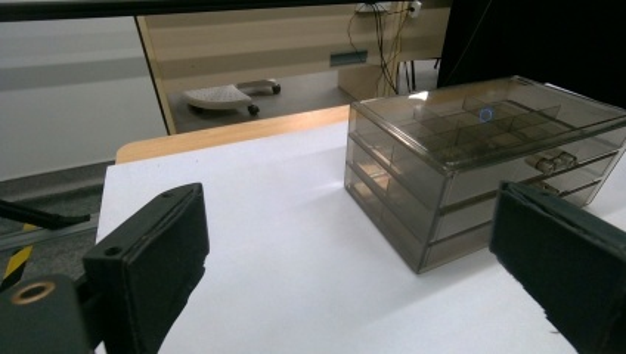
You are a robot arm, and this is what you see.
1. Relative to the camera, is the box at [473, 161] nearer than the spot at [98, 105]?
Yes
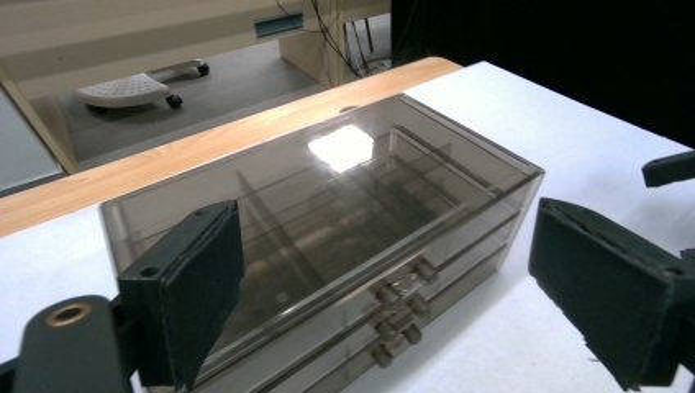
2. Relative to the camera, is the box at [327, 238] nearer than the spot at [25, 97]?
Yes
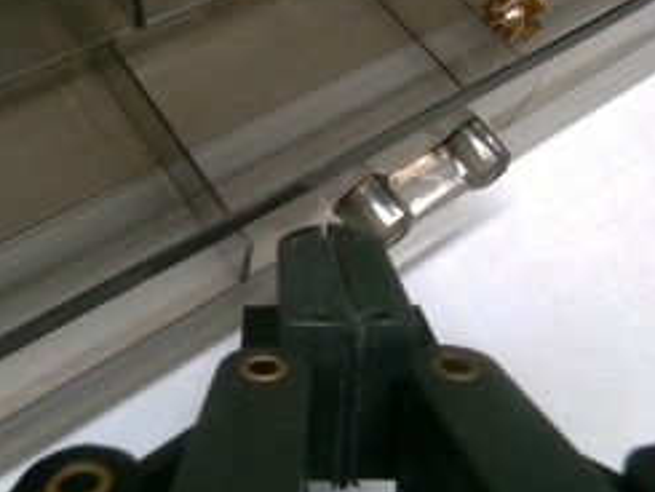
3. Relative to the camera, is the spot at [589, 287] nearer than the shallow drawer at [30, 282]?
No
